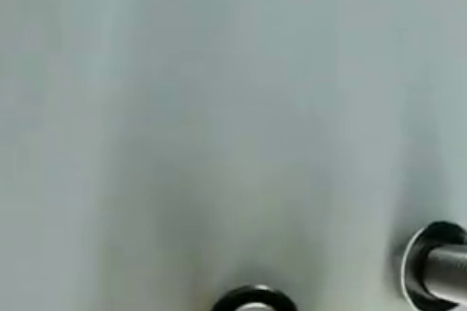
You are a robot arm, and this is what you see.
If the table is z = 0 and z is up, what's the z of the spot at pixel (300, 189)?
0.0 inches
